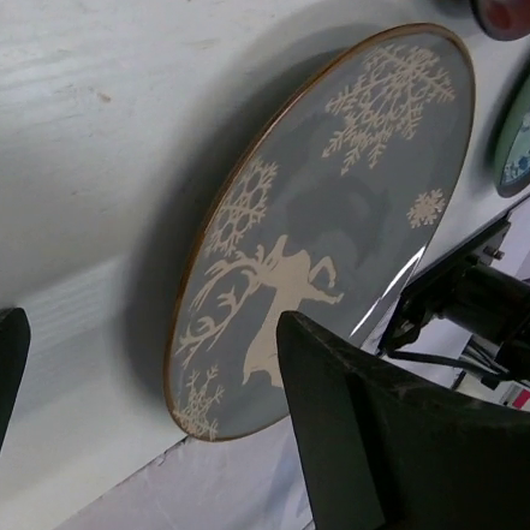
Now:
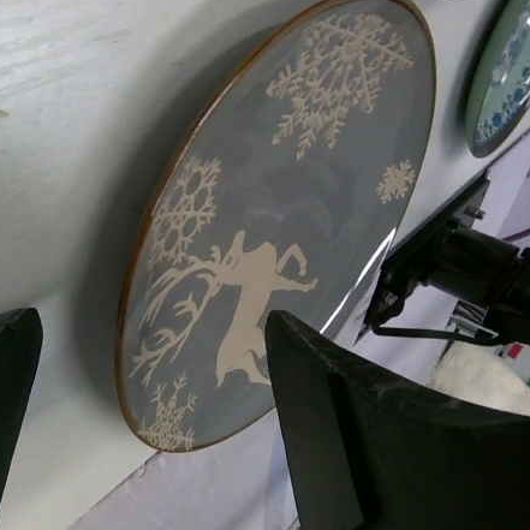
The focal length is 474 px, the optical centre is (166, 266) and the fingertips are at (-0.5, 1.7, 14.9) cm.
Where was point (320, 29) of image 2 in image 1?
[379, 56]
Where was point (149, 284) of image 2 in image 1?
[203, 270]
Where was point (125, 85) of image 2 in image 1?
[205, 87]
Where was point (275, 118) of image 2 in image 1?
[328, 133]
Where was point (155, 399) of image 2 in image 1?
[190, 384]
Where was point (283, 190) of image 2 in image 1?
[324, 202]
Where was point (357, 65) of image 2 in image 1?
[405, 93]
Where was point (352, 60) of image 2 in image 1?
[401, 88]
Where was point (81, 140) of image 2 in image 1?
[162, 130]
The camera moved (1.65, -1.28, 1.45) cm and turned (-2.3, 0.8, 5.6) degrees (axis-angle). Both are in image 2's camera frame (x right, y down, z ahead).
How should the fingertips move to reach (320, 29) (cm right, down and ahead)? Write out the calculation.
Match in image 1: (379, 56)
Lens distortion: small
With the camera's turn undone = (379, 56) rotated by (2.3, -0.8, -5.6) degrees = (353, 14)
Parallax in x = 353 - 320 = 33 px
Pixels from centre = 353 - 166 = 187 px
Depth = (focal length * move right - pixels from centre * move ahead) / parallax = (474 * 1.65 - 187 * 1.45) / 33 = (782.1 - 271.15) / 33 = 510.95 / 33 = 15.5 cm
Right of the camera: about 5.1 cm
Down from the camera: about -7.9 cm
Offset = (right, down, depth) - fingertips = (5.1, -7.9, 15.5) - (-0.5, 1.7, 14.9) = (5.6, -9.6, 0.6) cm
Between the fingers? no
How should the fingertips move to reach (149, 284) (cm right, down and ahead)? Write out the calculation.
Match in image 1: (203, 270)
Lens distortion: small
With the camera's turn undone = (203, 270) rotated by (2.3, -0.8, -5.6) degrees = (196, 248)
Parallax in x = 196 - 149 = 47 px
Pixels from centre = 196 - 166 = 30 px
Depth = (focal length * move right - pixels from centre * move ahead) / parallax = (474 * 1.65 - 30 * 1.45) / 47 = (782.1 - 43.5) / 47 = 738.6 / 47 = 15.7 cm
Right of the camera = (x - centre x) * depth / focal length = (149 - 166) * 15.7 / 474 = -0.6 cm
Down from the camera = (y - centre y) * depth / focal length = (284 - 266) * 15.7 / 474 = 0.6 cm
Offset = (right, down, depth) - fingertips = (-0.6, 0.6, 15.7) - (-0.5, 1.7, 14.9) = (-0.1, -1.1, 0.8) cm
Between the fingers? maybe
